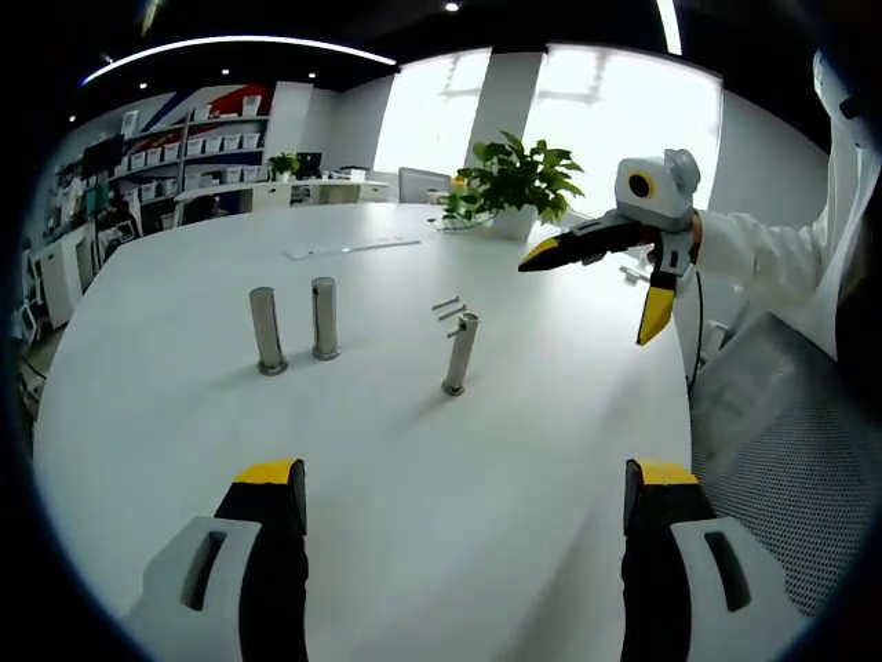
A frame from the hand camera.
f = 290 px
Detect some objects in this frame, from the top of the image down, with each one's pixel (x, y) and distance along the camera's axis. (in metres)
1. white storage bin: [250, 141], 2.971 m
2. green potted plant: [284, 166], 2.315 m
3. green potted plant: [513, 185], 0.797 m
4. gray mesh chair: [415, 185], 1.593 m
5. metal cylinder: [325, 346], 0.221 m
6. metal cylinder: [460, 353], 0.206 m
7. metal cylinder: [272, 362], 0.191 m

